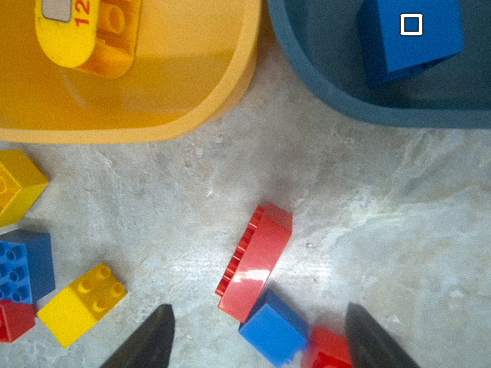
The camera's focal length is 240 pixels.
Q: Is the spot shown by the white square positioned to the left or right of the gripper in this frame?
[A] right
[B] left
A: A
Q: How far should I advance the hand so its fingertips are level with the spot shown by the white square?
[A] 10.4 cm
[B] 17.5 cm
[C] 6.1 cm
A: C
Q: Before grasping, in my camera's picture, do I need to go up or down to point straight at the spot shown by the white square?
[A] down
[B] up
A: B
